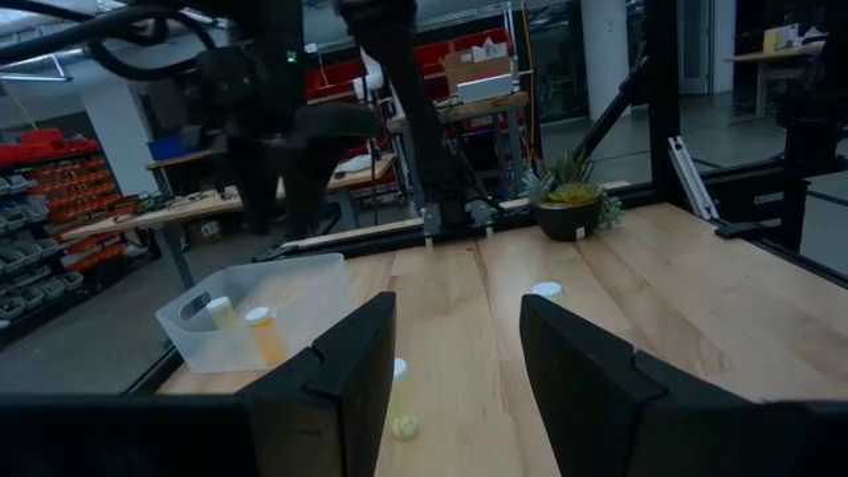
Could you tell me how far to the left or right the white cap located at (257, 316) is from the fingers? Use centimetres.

19.6 cm left, roughly.

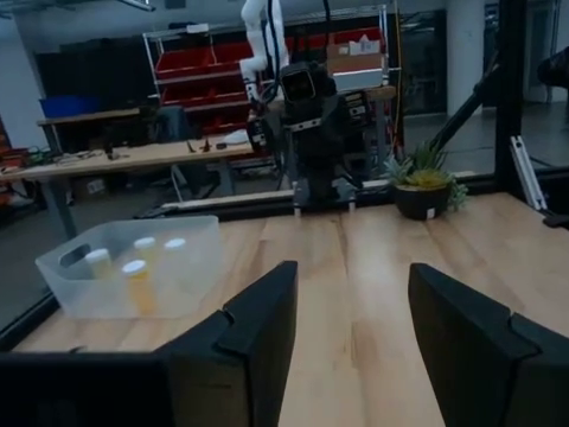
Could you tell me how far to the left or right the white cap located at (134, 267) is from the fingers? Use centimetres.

23.6 cm left, roughly.

